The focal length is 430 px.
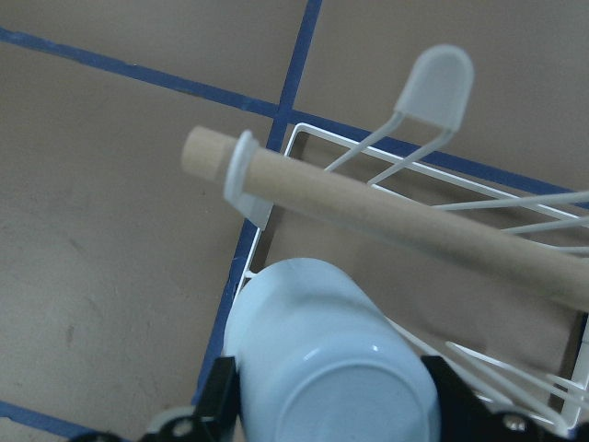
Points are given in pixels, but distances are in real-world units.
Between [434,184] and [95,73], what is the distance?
24.4 cm

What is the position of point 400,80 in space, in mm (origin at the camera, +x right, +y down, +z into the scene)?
(72, -97, 296)

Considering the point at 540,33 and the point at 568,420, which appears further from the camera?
the point at 540,33

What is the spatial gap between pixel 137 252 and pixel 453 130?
0.747 ft

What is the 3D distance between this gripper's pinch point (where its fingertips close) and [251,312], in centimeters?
3.7

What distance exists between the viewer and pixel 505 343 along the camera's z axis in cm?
28.1

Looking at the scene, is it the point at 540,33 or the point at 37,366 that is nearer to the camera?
the point at 37,366

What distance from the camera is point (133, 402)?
27.5 centimetres

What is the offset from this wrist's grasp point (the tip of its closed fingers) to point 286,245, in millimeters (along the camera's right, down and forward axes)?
(-18, -41, 125)

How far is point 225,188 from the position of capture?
0.377ft

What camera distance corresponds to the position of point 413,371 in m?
0.12

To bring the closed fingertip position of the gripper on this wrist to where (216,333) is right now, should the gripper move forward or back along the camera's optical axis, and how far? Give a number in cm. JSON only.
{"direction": "forward", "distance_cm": 11.9}

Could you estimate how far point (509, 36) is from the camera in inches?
11.80

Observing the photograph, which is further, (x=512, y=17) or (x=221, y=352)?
(x=512, y=17)

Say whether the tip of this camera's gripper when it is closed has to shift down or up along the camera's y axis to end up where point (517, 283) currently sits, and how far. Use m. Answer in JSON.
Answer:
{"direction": "up", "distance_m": 0.041}

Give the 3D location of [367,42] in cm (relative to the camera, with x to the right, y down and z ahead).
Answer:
(5.0, -12.4, 29.8)

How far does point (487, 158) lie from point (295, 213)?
13.6cm

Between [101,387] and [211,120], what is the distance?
0.621ft

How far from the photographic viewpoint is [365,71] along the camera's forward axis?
0.972 ft

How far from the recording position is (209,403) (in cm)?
12.0

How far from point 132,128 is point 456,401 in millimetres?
257

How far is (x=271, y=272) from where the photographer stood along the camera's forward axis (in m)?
0.18

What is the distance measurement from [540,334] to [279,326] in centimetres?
22.3

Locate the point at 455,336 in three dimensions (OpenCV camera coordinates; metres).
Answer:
(0.104, 0.076, 0.281)

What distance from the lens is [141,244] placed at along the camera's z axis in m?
0.28
